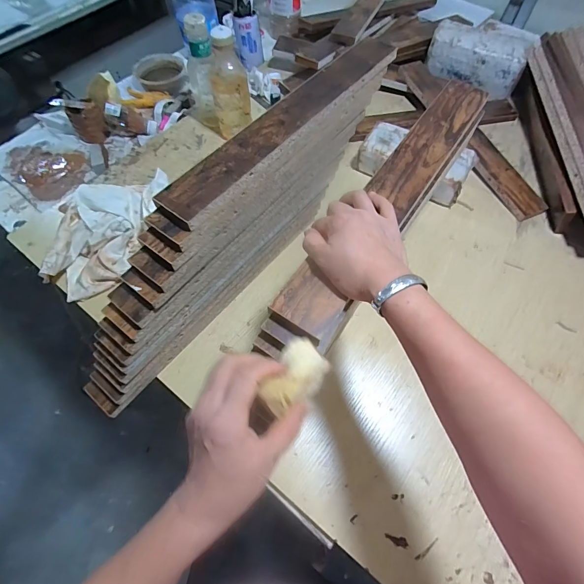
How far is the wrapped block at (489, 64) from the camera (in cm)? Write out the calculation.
Opposite edges: (434, 32), (522, 71)
Real size ≈ 22.7 cm
Size in pixels = √((522 - 434)² + (71 - 32)²) = 96 px
Focal length ≈ 340 px
Depth = focal length × real size / size in pixels = 340 × 22.7 / 96 = 80.4 cm
